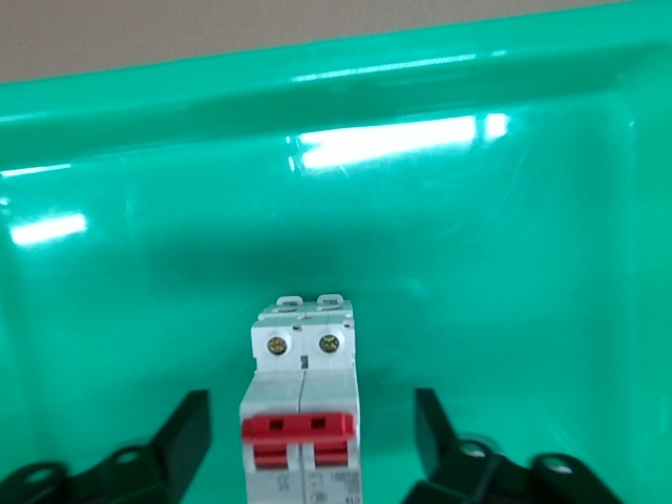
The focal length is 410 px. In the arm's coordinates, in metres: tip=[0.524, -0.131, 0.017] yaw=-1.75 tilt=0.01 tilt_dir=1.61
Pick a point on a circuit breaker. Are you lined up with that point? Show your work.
Circuit breaker: at (299, 406)
Where the gripper would land: (311, 401)
Offset right in the image ≈ 0.000 m
Offset up in the image ≈ 0.018 m
Image right, in the arm's axes = (cos(yaw), sin(yaw)) = (cos(-1.75), sin(-1.75)) = (-0.178, -0.984)
Image up, in the arm's axes = (-sin(yaw), cos(yaw)) = (0.984, -0.178)
Move = offset right × image right + offset up × image up = 0.000 × (-0.178, -0.984) + 0.018 × (0.984, -0.178) = (0.018, -0.003) m
New position = tip + move = (0.524, -0.131) + (0.018, -0.003) = (0.542, -0.134) m
Distance to move = √(0.018² + (-0.003)²) = 0.018 m
Lined up (within 0.02 m)? 0.018 < 0.02, so yes
